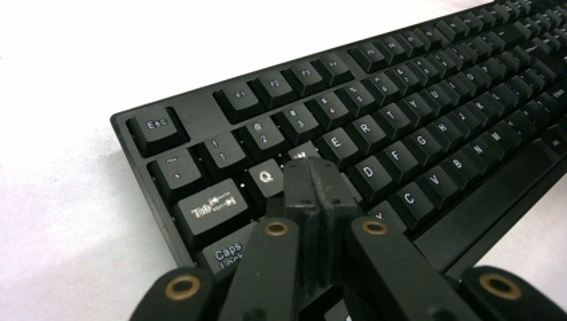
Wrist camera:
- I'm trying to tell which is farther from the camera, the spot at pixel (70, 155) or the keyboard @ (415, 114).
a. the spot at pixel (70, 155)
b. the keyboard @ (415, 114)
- b
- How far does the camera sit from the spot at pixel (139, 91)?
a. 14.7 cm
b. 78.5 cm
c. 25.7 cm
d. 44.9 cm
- a
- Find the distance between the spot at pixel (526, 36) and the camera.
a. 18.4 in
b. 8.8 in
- b
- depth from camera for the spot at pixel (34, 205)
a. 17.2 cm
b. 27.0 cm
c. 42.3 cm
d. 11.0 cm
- d
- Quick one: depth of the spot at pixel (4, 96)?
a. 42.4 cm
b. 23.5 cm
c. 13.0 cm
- c
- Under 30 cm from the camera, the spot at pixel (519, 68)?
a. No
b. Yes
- b
